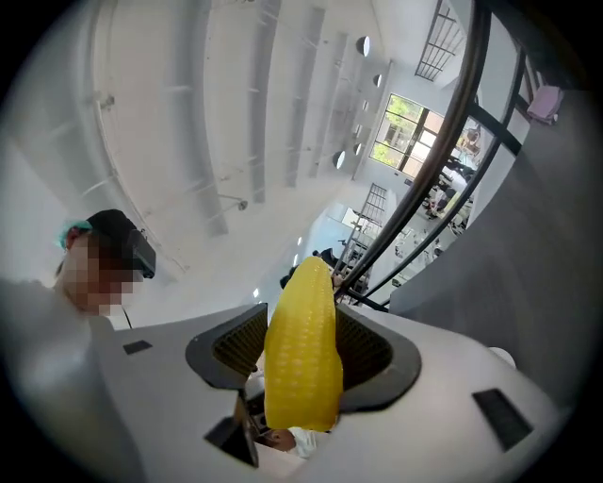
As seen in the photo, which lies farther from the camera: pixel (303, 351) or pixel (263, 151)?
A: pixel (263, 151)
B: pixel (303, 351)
A
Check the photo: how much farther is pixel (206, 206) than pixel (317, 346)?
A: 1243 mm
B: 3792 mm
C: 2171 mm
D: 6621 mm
C
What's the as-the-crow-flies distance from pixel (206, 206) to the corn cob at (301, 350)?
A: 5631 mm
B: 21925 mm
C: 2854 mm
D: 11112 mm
C
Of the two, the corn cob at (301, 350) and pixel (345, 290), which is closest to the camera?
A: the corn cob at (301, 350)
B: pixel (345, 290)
A
